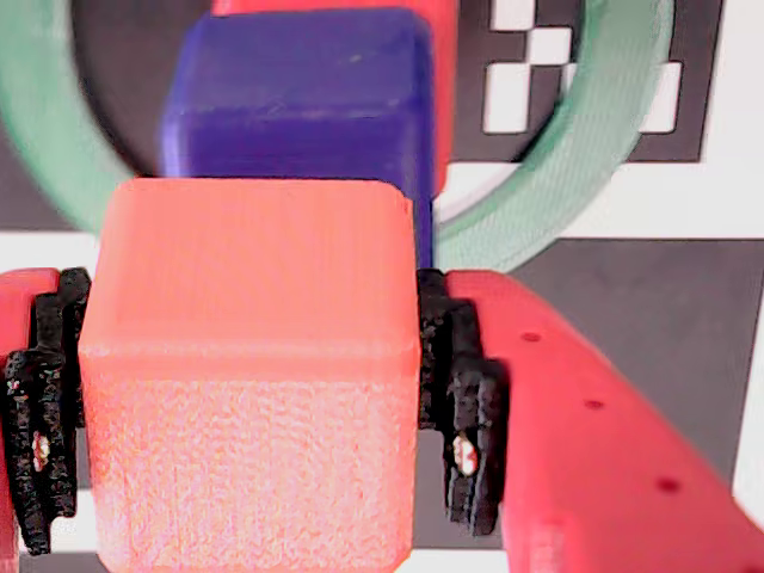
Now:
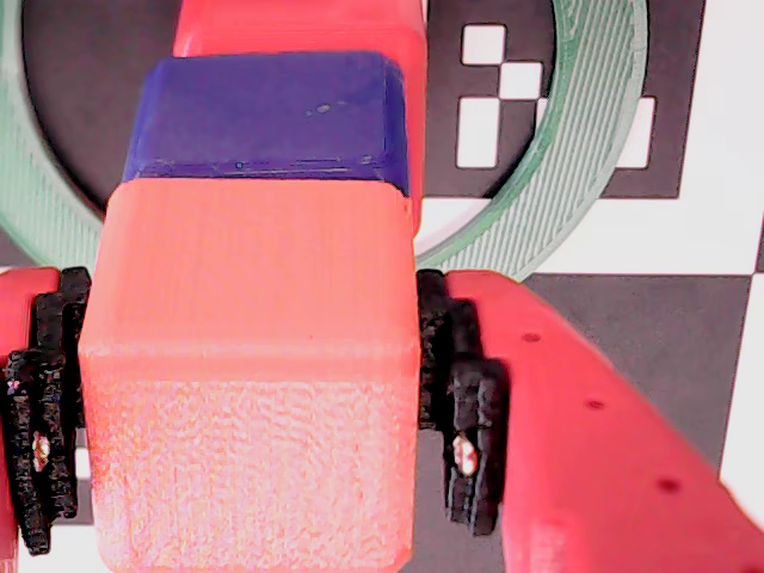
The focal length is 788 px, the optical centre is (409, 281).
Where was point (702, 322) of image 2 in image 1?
[723, 285]
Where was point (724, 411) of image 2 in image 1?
[744, 374]
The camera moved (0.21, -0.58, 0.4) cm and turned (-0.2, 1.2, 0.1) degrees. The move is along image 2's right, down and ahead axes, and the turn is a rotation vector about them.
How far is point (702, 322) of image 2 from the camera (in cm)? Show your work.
Same point in image 1: (723, 285)
Lens distortion: too large to triangulate
Depth by eye ≈ 11.1 cm
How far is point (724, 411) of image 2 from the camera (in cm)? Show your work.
Same point in image 1: (744, 374)
Lens distortion: too large to triangulate
Depth by eye ≈ 11.7 cm
